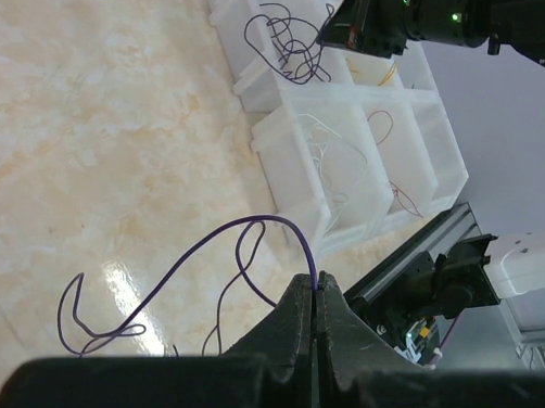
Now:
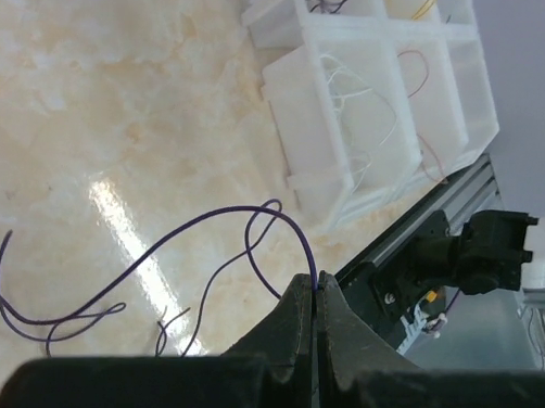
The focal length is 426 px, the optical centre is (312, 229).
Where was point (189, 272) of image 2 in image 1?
[195, 298]
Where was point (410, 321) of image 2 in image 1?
[403, 348]
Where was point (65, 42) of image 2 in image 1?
[98, 116]
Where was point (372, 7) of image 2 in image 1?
[342, 79]
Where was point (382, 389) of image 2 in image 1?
on the gripper
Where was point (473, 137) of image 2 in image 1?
[445, 183]
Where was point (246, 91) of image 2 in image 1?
[241, 150]
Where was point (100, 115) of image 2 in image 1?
[123, 169]
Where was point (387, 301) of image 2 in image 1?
[378, 331]
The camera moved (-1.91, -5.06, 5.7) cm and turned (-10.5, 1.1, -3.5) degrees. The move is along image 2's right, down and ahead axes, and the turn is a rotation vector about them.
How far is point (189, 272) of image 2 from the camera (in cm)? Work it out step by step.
Same point in image 1: (195, 298)
Lens distortion: small
Corrected for the turn = (195, 298) rotated by (10.5, -1.1, 3.5) degrees = (186, 212)
Disparity in y = 212 − 272 = -60 px
Pixels from centre = 212 − 229 = -17 px
Depth = (focal length × move down − pixels from centre × move ahead) / disparity = (426 × (-5.06) − (-17) × 5.7) / (-60) = (-2155.56 − (-96.9)) / (-60) = -2058.66 / (-60) = 34.3 cm
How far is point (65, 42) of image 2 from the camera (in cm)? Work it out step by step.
Same point in image 1: (98, 116)
Lens distortion: small
Corrected for the turn = (98, 116) rotated by (10.5, -1.1, 3.5) degrees = (82, 11)
Disparity in y = 11 − 42 = -31 px
Pixels from centre = 11 − 229 = -218 px
Depth = (focal length × move down − pixels from centre × move ahead) / disparity = (426 × (-5.06) − (-218) × 5.7) / (-31) = (-2155.56 − (-1242.6)) / (-31) = -912.96 / (-31) = 29.5 cm
